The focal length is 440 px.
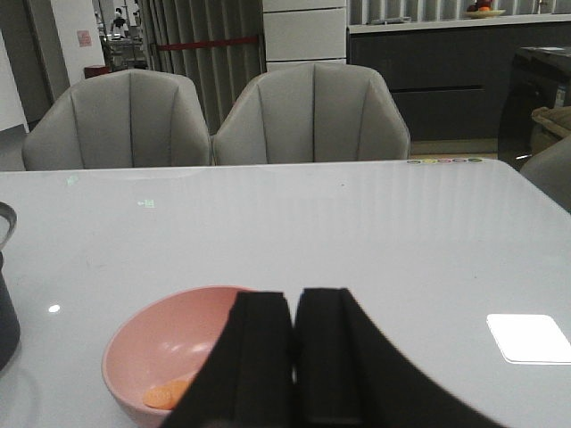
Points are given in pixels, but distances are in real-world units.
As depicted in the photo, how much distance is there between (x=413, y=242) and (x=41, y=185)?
2.315ft

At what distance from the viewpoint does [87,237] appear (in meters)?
0.630

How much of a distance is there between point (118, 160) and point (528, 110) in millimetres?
1592

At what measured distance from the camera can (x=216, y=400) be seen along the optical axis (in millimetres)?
72

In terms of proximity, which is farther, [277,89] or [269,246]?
[277,89]

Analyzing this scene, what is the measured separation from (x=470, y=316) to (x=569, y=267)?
0.164m

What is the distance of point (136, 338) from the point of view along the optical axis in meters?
0.353

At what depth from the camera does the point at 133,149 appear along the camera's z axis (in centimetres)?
122.9

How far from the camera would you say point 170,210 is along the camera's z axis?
70.7 centimetres

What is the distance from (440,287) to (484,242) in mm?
128

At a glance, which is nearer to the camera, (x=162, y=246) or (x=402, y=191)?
(x=162, y=246)

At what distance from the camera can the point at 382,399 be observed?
2.76 inches

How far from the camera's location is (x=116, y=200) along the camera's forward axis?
76.3cm

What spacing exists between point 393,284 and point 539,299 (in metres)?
0.141

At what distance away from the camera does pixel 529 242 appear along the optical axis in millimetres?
551

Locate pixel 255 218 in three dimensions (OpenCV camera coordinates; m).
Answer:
(-0.041, 0.023, 0.659)

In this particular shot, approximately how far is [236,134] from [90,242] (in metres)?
0.569

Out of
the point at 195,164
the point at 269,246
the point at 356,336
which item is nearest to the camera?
the point at 356,336

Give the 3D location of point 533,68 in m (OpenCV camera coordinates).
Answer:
(1.041, -0.565, 1.845)

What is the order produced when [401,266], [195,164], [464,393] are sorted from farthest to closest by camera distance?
[195,164] → [401,266] → [464,393]

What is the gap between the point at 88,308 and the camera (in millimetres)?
469

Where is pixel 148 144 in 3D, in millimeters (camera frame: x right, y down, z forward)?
(-367, -161, 1206)
